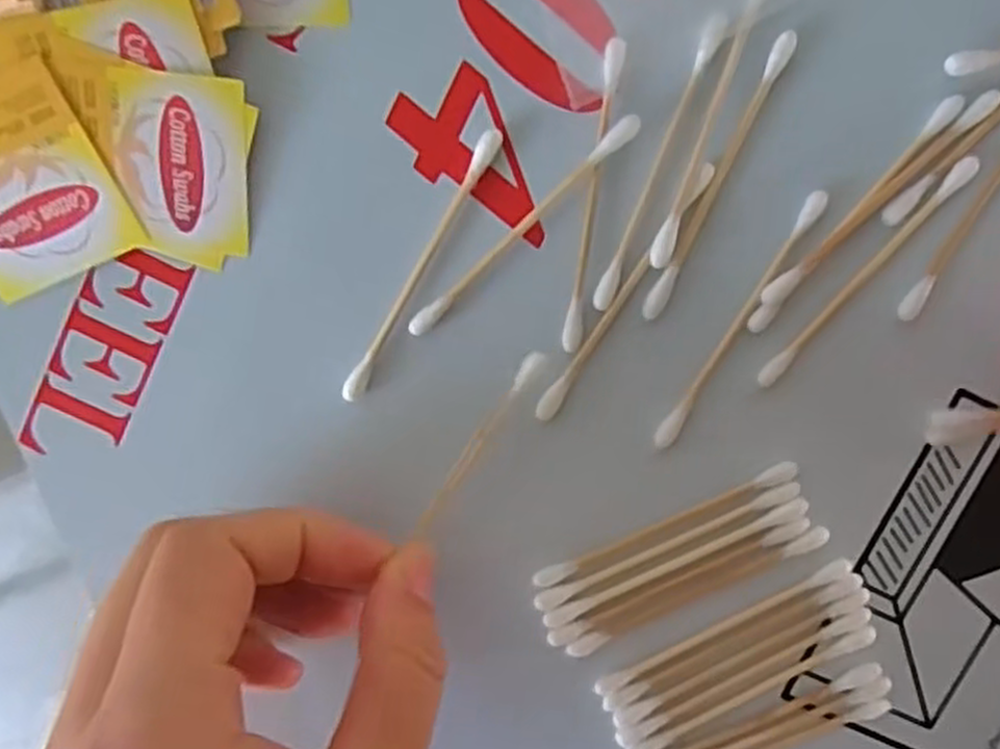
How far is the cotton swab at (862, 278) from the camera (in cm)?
19.5
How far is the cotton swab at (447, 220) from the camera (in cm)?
19.3
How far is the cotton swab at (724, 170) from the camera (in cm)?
19.0
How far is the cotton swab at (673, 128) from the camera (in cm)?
18.9
